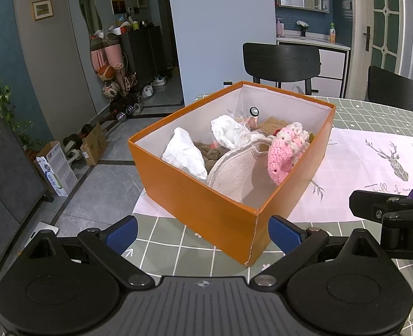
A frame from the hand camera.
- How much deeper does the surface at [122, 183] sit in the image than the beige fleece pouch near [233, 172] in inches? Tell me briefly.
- The surface at [122, 183] is 47.8 inches farther back.
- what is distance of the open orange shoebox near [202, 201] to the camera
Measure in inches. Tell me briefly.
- 9.0 inches, roughly.
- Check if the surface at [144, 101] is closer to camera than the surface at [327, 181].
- no
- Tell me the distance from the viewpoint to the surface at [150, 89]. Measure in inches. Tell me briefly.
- I'd estimate 110.6 inches.
